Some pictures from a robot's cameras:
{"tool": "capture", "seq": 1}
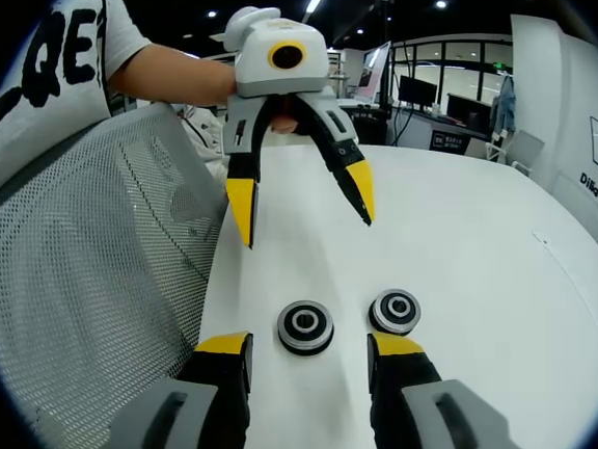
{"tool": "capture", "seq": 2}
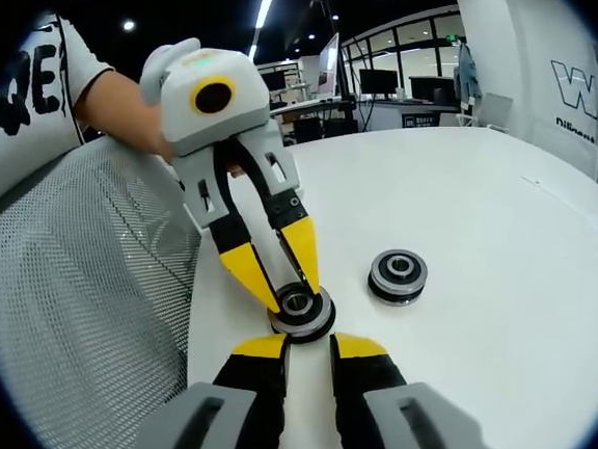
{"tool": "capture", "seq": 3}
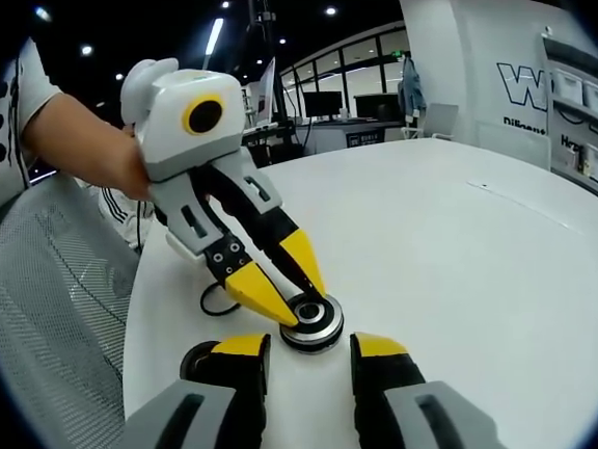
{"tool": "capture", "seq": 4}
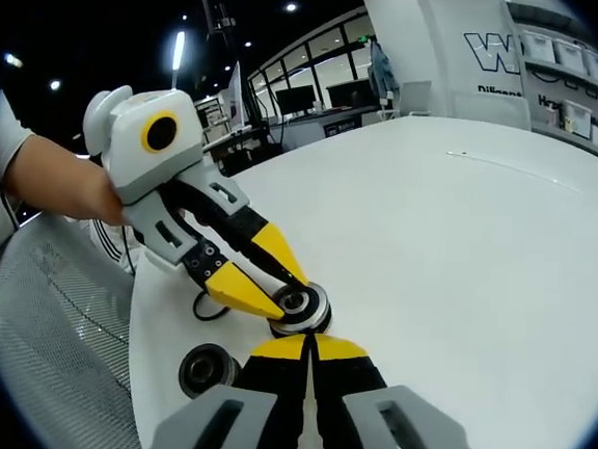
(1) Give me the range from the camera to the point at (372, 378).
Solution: It's 6.1cm away.
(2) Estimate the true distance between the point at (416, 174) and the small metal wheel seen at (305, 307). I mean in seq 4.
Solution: About 27.8cm apart.
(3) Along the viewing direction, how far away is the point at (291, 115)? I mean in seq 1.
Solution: About 19.0cm from the camera.
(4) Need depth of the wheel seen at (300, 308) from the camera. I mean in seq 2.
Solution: 12.9cm.
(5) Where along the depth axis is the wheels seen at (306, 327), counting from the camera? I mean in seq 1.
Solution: Somewhere near 14.6cm.
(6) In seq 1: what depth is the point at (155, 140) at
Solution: The depth is 21.1cm.
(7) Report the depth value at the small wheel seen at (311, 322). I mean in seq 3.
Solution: It's roughly 12.5cm from the lens.
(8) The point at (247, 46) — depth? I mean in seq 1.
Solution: Looks like 11.7cm.
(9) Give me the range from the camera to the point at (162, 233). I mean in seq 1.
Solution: Somewhere near 19.7cm.
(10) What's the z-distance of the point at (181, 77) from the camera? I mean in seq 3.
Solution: That's 9.8cm.
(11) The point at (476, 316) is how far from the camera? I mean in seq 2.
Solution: I'd say 10.6cm.
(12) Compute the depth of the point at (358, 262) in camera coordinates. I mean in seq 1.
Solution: About 22.4cm.
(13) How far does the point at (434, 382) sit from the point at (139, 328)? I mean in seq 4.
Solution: Close to 25.9cm.
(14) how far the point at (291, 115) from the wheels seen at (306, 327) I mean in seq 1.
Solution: Estimated: 18.2cm.
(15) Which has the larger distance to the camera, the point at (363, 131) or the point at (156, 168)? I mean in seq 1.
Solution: The point at (363, 131) is further.
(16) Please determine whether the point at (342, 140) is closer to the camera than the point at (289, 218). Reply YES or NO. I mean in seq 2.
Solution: NO
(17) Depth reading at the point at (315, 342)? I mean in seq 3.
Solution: The point at (315, 342) sits about 11.9cm away.
